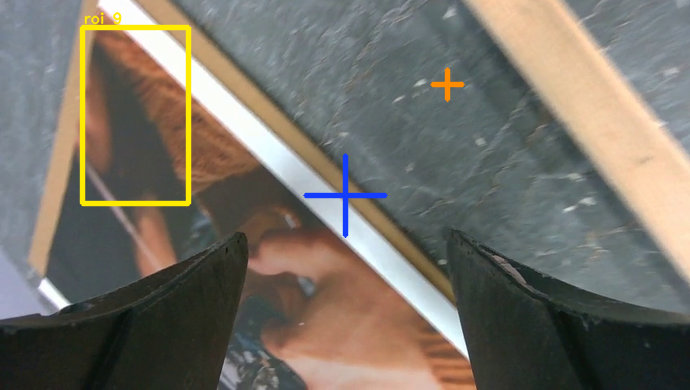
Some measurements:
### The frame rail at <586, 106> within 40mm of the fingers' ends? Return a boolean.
false

